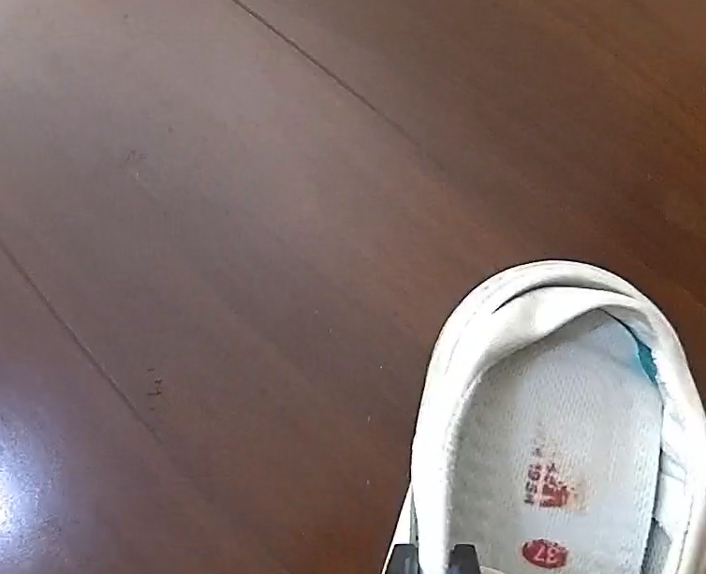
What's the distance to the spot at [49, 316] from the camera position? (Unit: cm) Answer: 25.0cm
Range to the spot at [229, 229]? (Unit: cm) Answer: 26.0cm
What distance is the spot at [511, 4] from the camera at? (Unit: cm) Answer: 29.8cm
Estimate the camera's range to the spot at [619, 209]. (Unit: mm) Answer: 260mm
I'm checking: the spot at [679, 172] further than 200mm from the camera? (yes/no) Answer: yes
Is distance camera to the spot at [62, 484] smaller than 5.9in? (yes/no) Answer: no
